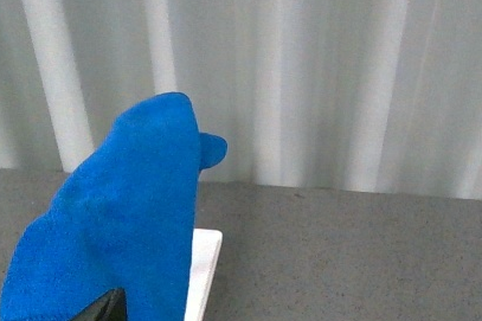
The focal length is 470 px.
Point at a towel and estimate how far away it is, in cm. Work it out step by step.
Position in the image: (113, 238)
Edges: (44, 212), (191, 246)
Apparent size = sqrt((191 - 44)^2 + (246 - 212)^2) = 151 px
Actual size ≈ 11.0 cm
Depth = focal length * actual size / apparent size = 470 * 11.0 / 151 = 34.2 cm
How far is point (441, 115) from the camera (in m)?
0.649
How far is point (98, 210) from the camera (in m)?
0.337
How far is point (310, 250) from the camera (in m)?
0.576
